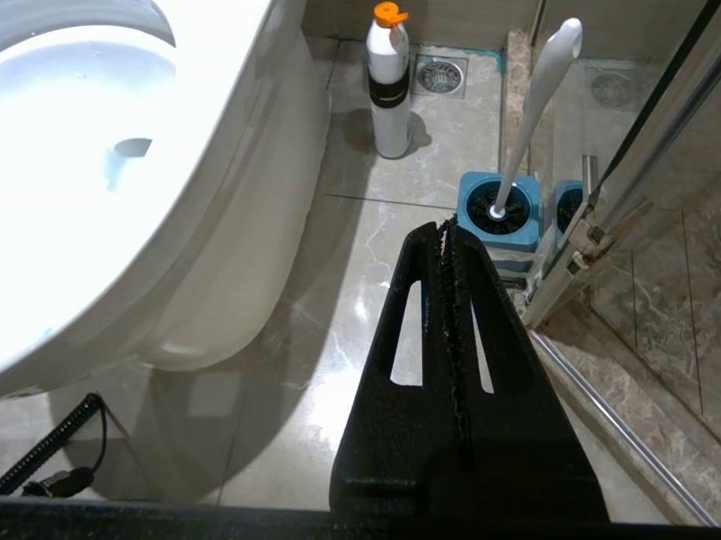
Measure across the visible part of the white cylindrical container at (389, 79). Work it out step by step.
Physical size ≈ 5.8 cm
Endpoints: (369, 80), (409, 79)
Size in pixels = √((409 - 369)² + (80 - 79)²) = 40 px
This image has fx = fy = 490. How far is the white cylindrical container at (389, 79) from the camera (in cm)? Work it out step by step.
Distance from the camera = focal length · physical size / size in pixels = 490 · 5.8 / 40 = 71.0 cm
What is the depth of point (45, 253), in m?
0.53
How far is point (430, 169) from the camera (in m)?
0.84
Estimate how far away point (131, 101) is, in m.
0.59
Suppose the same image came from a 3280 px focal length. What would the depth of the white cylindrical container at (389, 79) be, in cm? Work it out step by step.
Distance from the camera = focal length · physical size / size in pixels = 3280 · 5.8 / 40 = 475.6 cm
